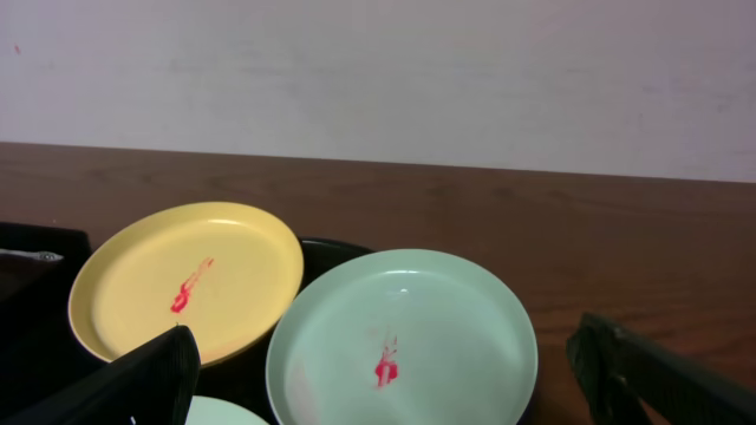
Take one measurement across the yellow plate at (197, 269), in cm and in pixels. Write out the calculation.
Real size ≈ 17.9 cm
Opposite edges: (77, 278), (297, 286)
Size in pixels = √((297 - 77)² + (286 - 278)²) = 220 px
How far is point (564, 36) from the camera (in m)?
0.515
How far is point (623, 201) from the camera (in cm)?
51.5
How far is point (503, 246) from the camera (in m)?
0.427
